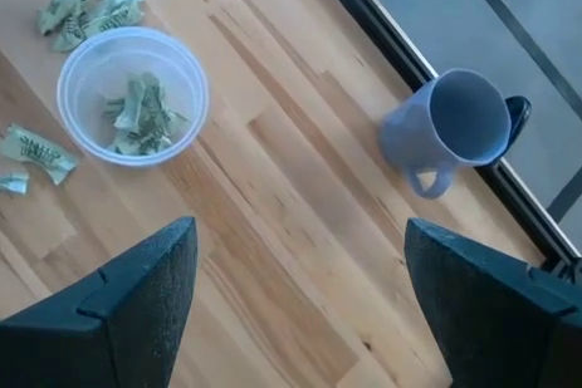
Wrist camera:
Is the cup near (453, 129) more than 18 cm in width? True or false? -> False.
Say which is nearer to the lens: the pale green paper packet near (25, 147) or the cup near (453, 129). -> The pale green paper packet.
Estimate, in the real 3D scene, the distance from the pale green paper packet near (25, 147) to the cup near (453, 129). -> Around 40.0 cm.
